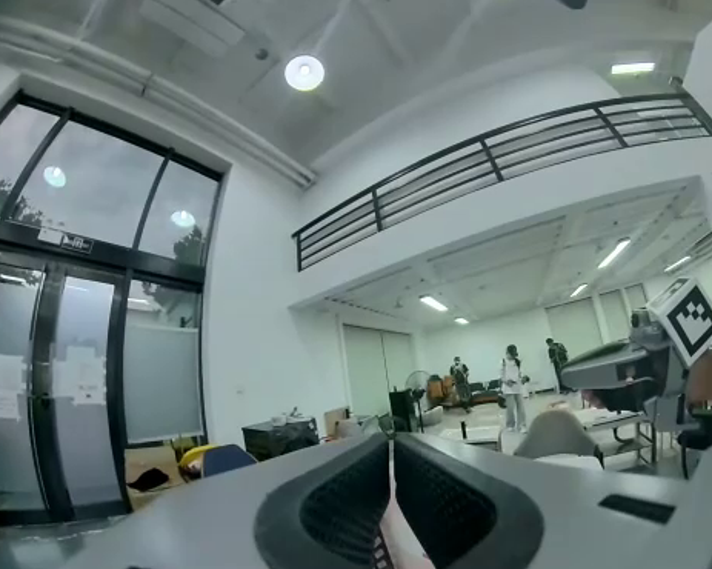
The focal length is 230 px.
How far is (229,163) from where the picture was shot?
341.7cm

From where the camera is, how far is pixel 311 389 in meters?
3.32

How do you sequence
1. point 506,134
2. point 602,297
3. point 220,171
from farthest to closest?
point 602,297, point 220,171, point 506,134

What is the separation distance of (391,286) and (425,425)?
3423mm

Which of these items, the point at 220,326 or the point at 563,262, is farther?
the point at 563,262

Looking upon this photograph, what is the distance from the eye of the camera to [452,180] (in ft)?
8.48

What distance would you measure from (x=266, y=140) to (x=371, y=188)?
2138 mm

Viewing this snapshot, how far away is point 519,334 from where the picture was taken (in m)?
5.40

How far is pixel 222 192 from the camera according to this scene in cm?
329.9

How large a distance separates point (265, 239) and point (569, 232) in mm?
4365

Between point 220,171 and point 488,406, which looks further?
point 488,406

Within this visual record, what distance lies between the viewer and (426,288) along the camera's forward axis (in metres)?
4.10

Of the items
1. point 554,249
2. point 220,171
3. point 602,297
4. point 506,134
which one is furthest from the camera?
point 602,297

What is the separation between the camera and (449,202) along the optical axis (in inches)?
91.85

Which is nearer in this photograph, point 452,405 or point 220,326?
point 220,326

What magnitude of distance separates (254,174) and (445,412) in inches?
277.74

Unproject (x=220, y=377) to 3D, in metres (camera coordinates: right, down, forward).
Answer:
(-1.583, 1.012, 2.394)

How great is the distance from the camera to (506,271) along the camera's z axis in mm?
3532

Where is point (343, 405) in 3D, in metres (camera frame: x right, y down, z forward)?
(-0.258, 2.089, 3.722)

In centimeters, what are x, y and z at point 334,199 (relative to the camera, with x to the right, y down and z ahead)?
(-37.6, -143.9, 390.9)

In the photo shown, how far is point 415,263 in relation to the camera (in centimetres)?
270.0

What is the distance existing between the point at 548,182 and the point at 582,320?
5.33 meters

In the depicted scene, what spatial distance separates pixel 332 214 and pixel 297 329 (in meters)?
1.88
